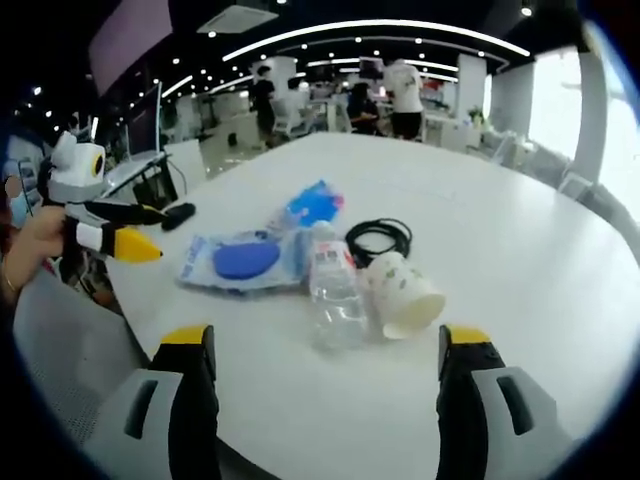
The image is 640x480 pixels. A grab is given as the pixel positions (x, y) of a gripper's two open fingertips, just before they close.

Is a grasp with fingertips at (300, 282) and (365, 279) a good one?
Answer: Yes

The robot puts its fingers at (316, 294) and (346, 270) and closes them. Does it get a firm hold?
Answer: No

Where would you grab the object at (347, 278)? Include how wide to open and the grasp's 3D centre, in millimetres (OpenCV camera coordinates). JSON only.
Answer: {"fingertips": [[301, 295], [365, 288]], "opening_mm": 72, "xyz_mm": [10, 63, 230]}

